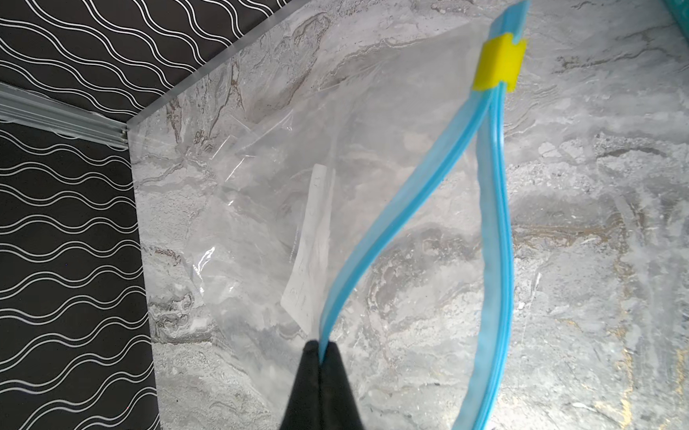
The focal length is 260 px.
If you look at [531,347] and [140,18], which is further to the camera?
[140,18]

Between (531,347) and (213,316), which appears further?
(213,316)

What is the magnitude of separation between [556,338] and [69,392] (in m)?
0.592

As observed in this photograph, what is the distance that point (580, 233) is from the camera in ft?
0.771

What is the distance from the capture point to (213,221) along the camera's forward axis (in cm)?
37.2

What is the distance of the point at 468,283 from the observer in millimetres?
261

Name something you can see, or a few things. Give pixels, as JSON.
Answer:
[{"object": "yellow slider", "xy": [499, 65]}, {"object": "transparent zip-top bag", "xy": [264, 214]}]

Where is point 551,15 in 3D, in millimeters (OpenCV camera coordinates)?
(185, -168, 247)

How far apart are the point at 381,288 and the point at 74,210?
0.513 metres

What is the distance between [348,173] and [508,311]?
196mm

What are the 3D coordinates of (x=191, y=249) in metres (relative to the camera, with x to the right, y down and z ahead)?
(-0.233, 0.048, 0.385)

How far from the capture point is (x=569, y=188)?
0.783ft

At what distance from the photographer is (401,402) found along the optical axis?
0.276 meters

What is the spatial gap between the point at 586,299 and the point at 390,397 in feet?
0.627

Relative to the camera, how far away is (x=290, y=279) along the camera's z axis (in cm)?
32.5

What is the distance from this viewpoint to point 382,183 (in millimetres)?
292

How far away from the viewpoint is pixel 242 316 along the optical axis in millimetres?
348

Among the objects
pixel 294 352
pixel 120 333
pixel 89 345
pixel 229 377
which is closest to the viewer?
pixel 294 352
